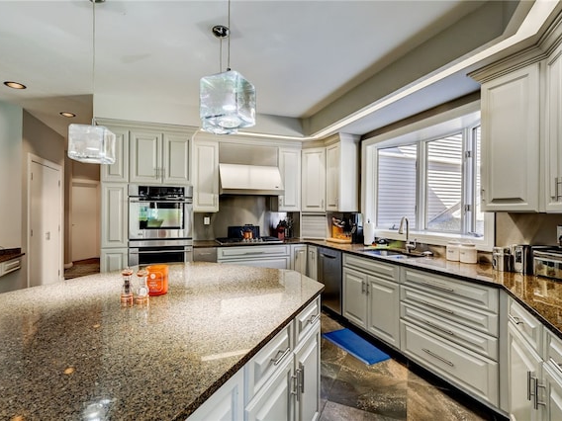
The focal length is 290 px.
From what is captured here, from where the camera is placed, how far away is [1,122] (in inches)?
136

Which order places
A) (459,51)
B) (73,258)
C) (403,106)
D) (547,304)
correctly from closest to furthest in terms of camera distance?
(547,304)
(459,51)
(403,106)
(73,258)

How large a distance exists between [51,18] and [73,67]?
2.46 ft

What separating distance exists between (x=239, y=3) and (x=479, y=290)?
2428 mm

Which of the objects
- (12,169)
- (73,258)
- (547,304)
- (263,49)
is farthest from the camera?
(73,258)

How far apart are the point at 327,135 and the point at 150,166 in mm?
2387

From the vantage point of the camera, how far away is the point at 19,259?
3.39 m

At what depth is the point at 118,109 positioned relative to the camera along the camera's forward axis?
336 cm

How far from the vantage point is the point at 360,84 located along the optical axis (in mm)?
3055

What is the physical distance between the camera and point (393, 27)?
2.12 m

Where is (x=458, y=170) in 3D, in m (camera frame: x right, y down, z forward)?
(1.84, -0.42, 3.14)

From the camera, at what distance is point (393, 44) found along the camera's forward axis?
234 centimetres

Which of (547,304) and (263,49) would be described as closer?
(547,304)

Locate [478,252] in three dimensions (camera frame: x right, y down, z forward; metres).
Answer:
(1.72, 0.37, 2.64)

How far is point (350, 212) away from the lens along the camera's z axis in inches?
167

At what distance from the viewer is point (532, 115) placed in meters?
1.94

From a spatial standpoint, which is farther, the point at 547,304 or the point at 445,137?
the point at 445,137

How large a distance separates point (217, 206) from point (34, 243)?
8.87ft

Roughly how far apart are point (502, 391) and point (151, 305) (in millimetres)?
2139

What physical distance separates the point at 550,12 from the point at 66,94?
13.8ft

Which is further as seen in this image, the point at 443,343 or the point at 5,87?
the point at 5,87

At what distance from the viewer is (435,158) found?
339cm

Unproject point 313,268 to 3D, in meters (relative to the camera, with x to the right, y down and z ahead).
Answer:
(0.44, 0.79, 4.05)
